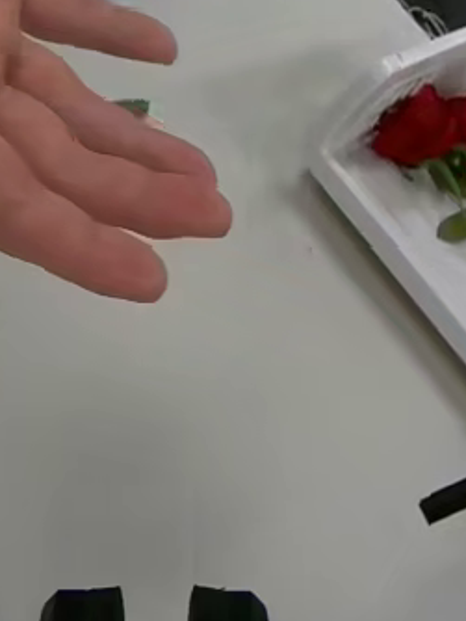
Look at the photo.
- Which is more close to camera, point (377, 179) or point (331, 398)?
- Point (331, 398)
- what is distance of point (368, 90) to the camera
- Around 24.0 inches
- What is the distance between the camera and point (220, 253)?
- Around 22.1 inches
